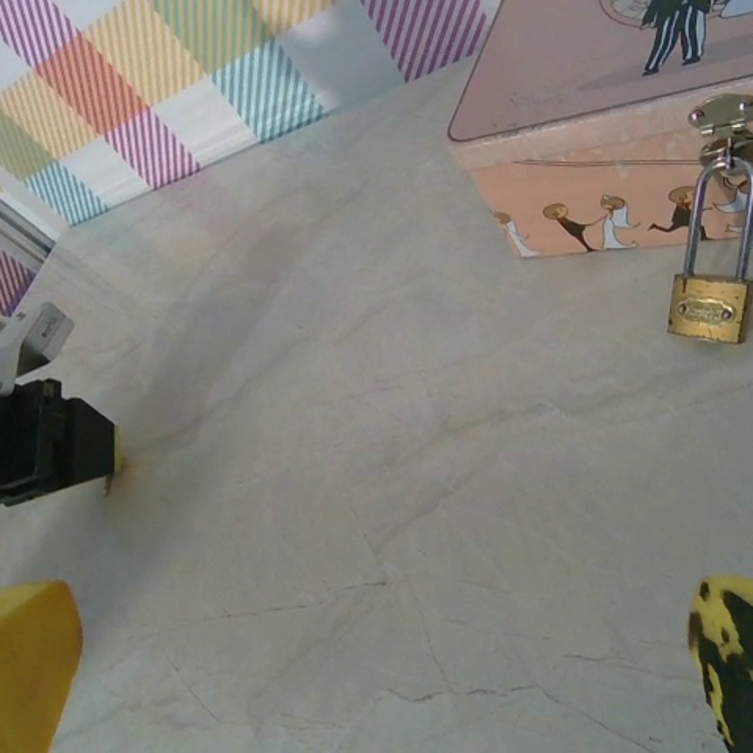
Using the pink tin at pixel [615, 94] as the origin, is the tiny brass padlock at pixel [709, 306] up or down along the image's vertical axis?
=> down
Looking at this photo, which direction (right or left) should the gripper shift to line up with the pink tin at pixel [615, 94]?
=> right
Are the fingers to the left of the tiny brass padlock at pixel [709, 306]?
=> yes
Is 20 inches forward too short, in the sense that the gripper's fingertips would stop short of the pink tin at pixel [615, 94]?
=> no
